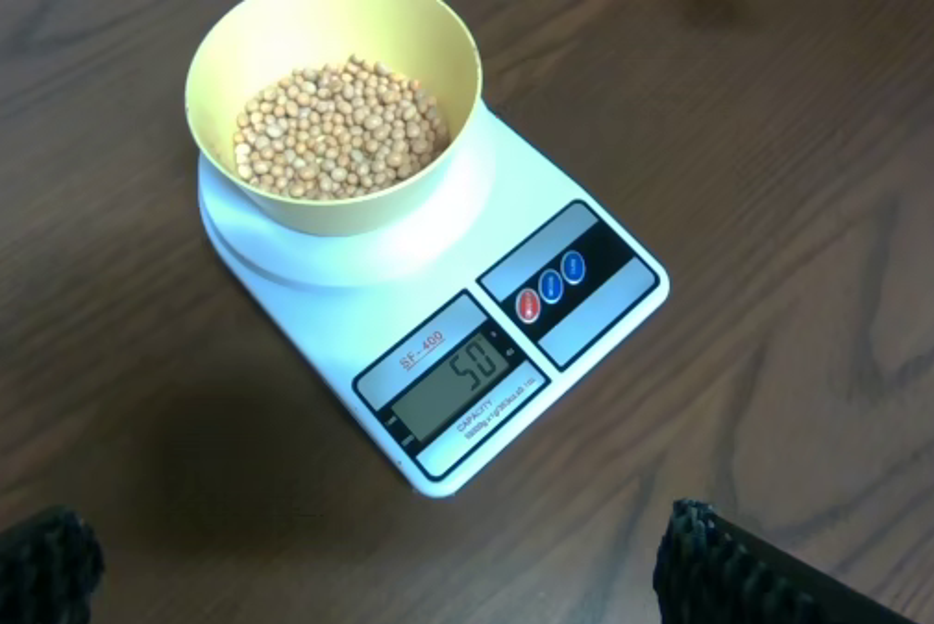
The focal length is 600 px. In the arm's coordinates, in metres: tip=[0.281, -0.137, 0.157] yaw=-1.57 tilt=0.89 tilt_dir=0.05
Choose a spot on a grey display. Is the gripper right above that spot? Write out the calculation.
Grey display: at (474, 367)
Where the gripper would land: (400, 584)
Offset right in the picture: about 0.032 m
Offset up in the picture: about 0.086 m
Picture right, in the arm's axes = (cos(yaw), sin(yaw)) = (cos(-1.57), sin(-1.57)) = (0.001, -1.000)
Picture up, in the arm's axes = (-sin(yaw), cos(yaw)) = (1.000, 0.001)
Move = offset right * picture right + offset up * picture up = 0.032 * (0.001, -1.000) + 0.086 * (1.000, 0.001) = (0.086, -0.032) m
New position = tip + move = (0.281, -0.137) + (0.086, -0.032) = (0.367, -0.169) m
Distance to move = sqrt(0.086^2 + (-0.032)^2) = 0.092 m
Lined up (within 0.02 m)? 0.092 >= 0.02, so no
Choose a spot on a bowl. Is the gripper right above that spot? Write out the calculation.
Bowl: at (276, 36)
Where the gripper would land: (400, 584)
Offset right in the picture: about -0.054 m
Offset up in the picture: about 0.227 m
Picture right, in the arm's axes = (cos(yaw), sin(yaw)) = (cos(-1.57), sin(-1.57)) = (0.001, -1.000)
Picture up, in the arm's axes = (-sin(yaw), cos(yaw)) = (1.000, 0.001)
Move = offset right * picture right + offset up * picture up = -0.054 * (0.001, -1.000) + 0.227 * (1.000, 0.001) = (0.227, 0.054) m
New position = tip + move = (0.281, -0.137) + (0.227, 0.054) = (0.508, -0.083) m
Distance to move = sqrt(0.227^2 + 0.054^2) = 0.233 m
Lined up (within 0.02 m)? 0.233 >= 0.02, so no
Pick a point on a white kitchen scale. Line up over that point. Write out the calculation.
White kitchen scale: at (454, 312)
Where the gripper would land: (400, 584)
Offset right in the picture: about 0.024 m
Offset up in the picture: about 0.111 m
Picture right, in the arm's axes = (cos(yaw), sin(yaw)) = (cos(-1.57), sin(-1.57)) = (0.001, -1.000)
Picture up, in the arm's axes = (-sin(yaw), cos(yaw)) = (1.000, 0.001)
Move = offset right * picture right + offset up * picture up = 0.024 * (0.001, -1.000) + 0.111 * (1.000, 0.001) = (0.111, -0.024) m
New position = tip + move = (0.281, -0.137) + (0.111, -0.024) = (0.392, -0.161) m
Distance to move = sqrt(0.111^2 + (-0.024)^2) = 0.114 m
Lined up already (within 0.02 m)? 0.114 >= 0.02, so no
